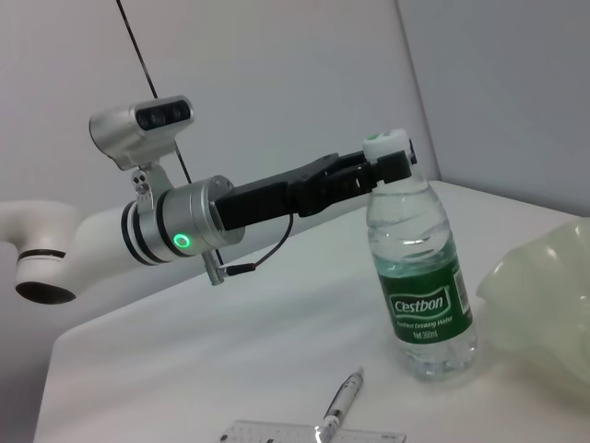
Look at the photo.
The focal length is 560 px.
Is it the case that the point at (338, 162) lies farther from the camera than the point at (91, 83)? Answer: no
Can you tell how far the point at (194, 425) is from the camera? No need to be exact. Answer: ~47 centimetres
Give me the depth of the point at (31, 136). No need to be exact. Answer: ~72 centimetres
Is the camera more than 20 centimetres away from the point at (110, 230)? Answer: yes
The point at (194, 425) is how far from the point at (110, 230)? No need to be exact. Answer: ~18 centimetres
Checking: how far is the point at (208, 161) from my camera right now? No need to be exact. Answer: ~81 centimetres
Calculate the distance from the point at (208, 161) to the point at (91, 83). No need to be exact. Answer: ~18 centimetres
